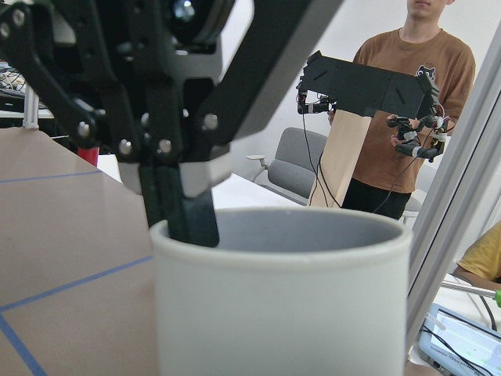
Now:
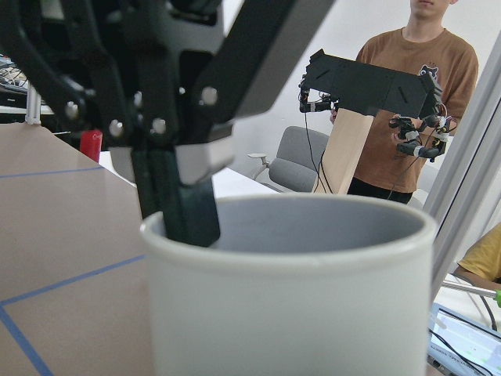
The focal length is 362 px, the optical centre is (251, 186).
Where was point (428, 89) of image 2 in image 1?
[425, 90]
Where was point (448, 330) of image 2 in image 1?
[447, 330]
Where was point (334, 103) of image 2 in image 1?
[332, 104]
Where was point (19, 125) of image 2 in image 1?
[16, 130]
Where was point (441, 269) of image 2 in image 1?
[440, 270]
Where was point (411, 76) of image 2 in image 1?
[408, 77]
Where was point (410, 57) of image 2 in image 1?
[407, 58]
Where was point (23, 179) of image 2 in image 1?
[20, 184]
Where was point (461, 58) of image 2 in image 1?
[458, 58]
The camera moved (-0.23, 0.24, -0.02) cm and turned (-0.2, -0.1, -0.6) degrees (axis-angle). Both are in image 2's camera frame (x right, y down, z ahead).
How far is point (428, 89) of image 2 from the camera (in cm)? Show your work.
In image 1: (425, 90)
Lens distortion: small
Corrected for the turn = (425, 90) rotated by (0.2, 0.1, 0.6) degrees = (427, 90)
Shift in x = 427 - 428 = -1 px, too small to triangulate
Depth by eye ~ 104.5 cm
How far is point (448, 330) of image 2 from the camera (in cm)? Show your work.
In image 1: (447, 330)
Lens distortion: small
Corrected for the turn = (447, 330) rotated by (0.2, 0.1, 0.6) degrees = (446, 331)
Shift in x = 446 - 448 = -2 px, too small to triangulate
Depth by eye ~ 79.9 cm
